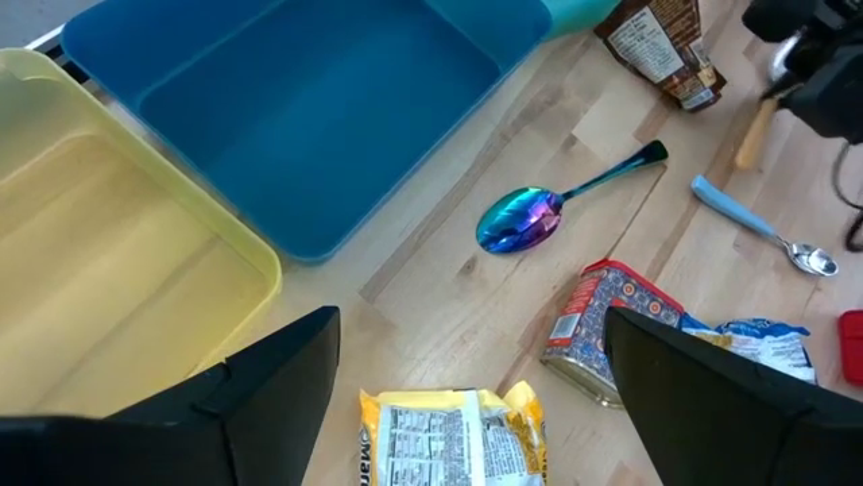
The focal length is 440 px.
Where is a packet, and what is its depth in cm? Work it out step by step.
Position in the image: (451, 438)
Opposite edges: (360, 434), (544, 434)
Span in pixels = 544 - 360 = 184 px
Physical span: about 11.3 cm
Depth = focal length * physical span / span in pixels = 440 * 11.3 / 184 = 27.0 cm
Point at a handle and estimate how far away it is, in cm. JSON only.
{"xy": [718, 200], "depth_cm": 38.1}
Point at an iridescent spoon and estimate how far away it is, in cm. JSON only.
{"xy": [519, 222], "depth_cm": 31.9}
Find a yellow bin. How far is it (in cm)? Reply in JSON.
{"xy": [142, 277], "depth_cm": 26.4}
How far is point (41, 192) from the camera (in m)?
0.262
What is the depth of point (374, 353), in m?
0.287
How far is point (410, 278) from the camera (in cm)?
30.5
